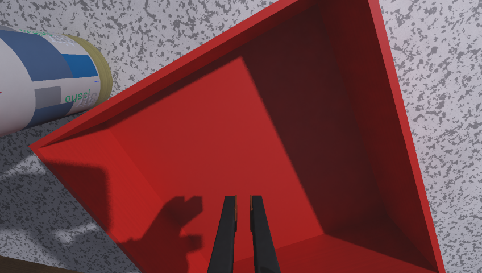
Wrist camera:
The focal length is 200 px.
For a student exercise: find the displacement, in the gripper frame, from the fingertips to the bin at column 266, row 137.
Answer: Getting the fingertips onto the bin requires moving 0.020 metres to the right, 0.027 metres up and 0.058 metres forward.
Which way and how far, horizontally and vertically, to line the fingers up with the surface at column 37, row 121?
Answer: In the plane at right angles to the fingers, the tool must move to align with the surface at column 37, row 121 by 0.127 metres to the left and 0.056 metres up.
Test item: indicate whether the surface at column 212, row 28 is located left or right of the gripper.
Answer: To line up with the surface at column 212, row 28, the gripper must shift left.
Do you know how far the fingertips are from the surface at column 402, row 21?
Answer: The gap from the gripper tips to the surface at column 402, row 21 is around 0.174 metres.
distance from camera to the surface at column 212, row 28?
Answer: The estimated depth of the surface at column 212, row 28 from the camera is 0.156 metres.
